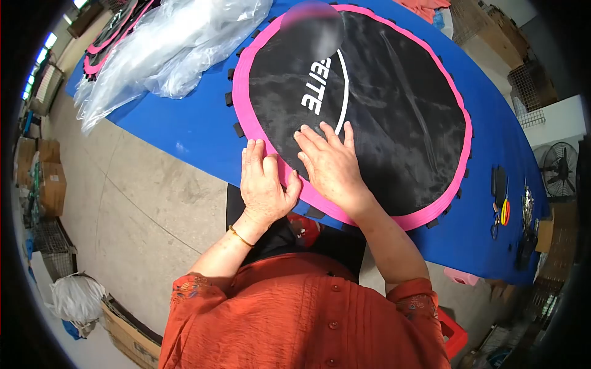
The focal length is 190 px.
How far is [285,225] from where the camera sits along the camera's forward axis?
1.895 ft

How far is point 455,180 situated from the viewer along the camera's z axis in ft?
1.390

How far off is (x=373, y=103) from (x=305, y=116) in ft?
0.564

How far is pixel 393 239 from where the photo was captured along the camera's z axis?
0.296 meters

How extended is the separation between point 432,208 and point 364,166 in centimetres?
21.3

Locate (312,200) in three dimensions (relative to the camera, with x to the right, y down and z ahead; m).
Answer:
(0.020, 0.035, 0.379)

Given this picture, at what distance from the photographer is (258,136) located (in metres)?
0.374

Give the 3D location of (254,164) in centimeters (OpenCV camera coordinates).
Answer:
(-8.8, -3.4, 33.9)

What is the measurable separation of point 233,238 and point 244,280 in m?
0.126

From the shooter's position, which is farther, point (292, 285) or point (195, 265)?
point (195, 265)

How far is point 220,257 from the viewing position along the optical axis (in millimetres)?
318

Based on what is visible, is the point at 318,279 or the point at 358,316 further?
the point at 318,279

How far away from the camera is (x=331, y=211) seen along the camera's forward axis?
0.375 meters

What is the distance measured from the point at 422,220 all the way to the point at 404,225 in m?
0.050

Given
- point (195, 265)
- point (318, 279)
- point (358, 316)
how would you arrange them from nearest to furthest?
point (358, 316)
point (318, 279)
point (195, 265)

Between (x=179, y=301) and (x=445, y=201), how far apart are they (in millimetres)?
629

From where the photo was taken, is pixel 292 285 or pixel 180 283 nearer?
pixel 292 285

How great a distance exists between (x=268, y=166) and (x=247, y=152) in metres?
0.068

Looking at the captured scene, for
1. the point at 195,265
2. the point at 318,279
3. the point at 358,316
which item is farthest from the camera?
the point at 195,265

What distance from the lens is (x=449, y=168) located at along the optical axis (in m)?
0.422

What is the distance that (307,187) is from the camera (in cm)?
38.2

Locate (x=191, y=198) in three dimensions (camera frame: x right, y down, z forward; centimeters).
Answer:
(-69.8, 9.9, 104.3)

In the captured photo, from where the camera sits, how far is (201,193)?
105.8cm
